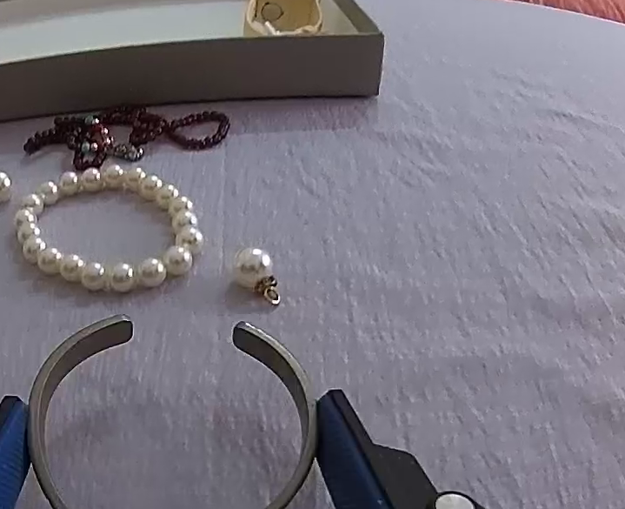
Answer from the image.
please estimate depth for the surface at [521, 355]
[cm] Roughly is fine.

15

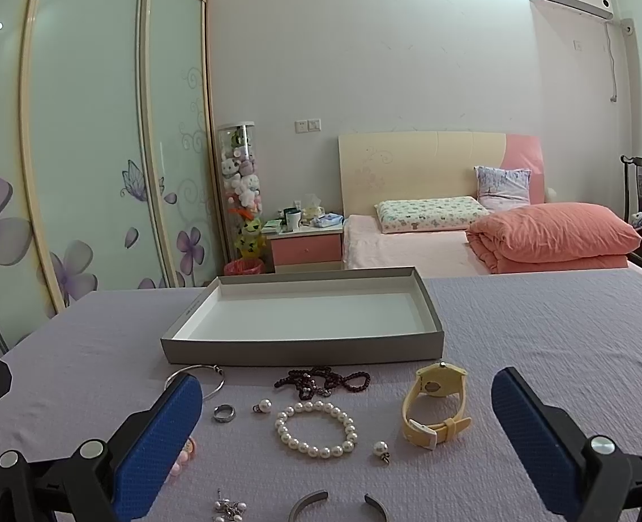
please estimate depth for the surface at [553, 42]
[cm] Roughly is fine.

181

